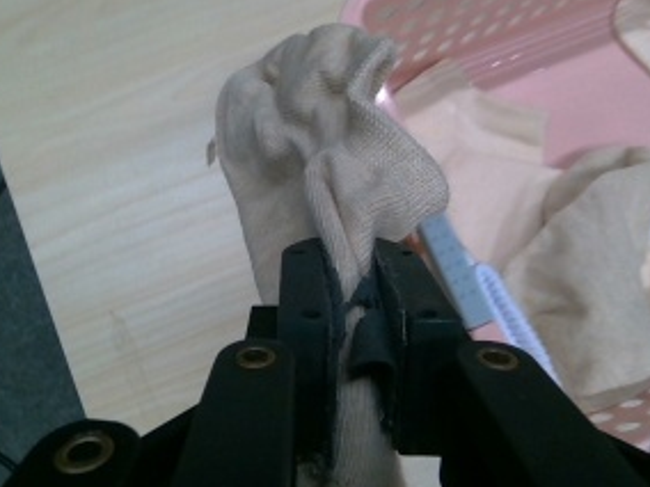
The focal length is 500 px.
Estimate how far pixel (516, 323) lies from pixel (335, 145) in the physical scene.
About 11.9 cm
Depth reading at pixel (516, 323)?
About 19.9 cm
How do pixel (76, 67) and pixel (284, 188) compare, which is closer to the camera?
Pixel (284, 188)
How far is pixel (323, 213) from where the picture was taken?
About 11.2 cm
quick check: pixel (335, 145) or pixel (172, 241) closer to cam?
Pixel (335, 145)
